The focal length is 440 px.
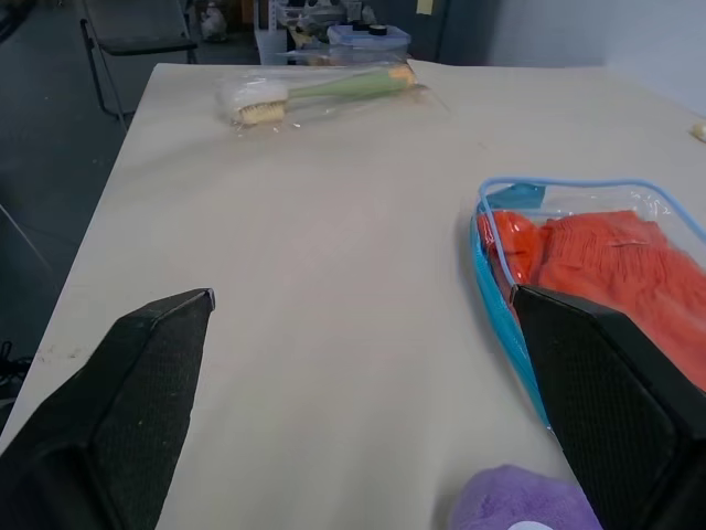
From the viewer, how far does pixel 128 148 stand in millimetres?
435

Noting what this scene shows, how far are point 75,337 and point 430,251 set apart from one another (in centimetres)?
24.4

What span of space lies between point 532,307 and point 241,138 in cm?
43.2

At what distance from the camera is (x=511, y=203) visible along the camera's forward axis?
1.168 ft

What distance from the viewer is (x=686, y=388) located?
0.06 m

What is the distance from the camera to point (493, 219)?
0.31m

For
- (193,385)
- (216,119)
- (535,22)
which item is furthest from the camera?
(535,22)

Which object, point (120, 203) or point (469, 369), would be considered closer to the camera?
point (469, 369)

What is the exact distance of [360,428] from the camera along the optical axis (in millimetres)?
223

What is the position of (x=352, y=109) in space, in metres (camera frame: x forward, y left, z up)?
(0.539, -0.008, 0.191)

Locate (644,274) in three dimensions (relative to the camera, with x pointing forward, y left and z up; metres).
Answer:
(0.295, -0.206, -0.008)

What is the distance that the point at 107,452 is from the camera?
0.06 m

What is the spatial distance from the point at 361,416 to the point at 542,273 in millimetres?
155

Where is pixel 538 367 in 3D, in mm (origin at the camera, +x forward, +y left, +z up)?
(90, -40, -22)

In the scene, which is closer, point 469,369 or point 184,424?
point 184,424

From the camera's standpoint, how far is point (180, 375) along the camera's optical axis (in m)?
0.08

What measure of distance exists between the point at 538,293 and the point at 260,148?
0.41 m

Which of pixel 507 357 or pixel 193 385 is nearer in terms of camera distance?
pixel 193 385

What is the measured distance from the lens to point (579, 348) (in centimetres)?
7.5

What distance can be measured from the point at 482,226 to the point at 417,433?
0.15 meters

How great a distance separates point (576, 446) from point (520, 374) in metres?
0.18

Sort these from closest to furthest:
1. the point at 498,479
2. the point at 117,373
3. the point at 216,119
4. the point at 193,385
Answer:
1. the point at 117,373
2. the point at 193,385
3. the point at 498,479
4. the point at 216,119

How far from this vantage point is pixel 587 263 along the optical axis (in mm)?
296
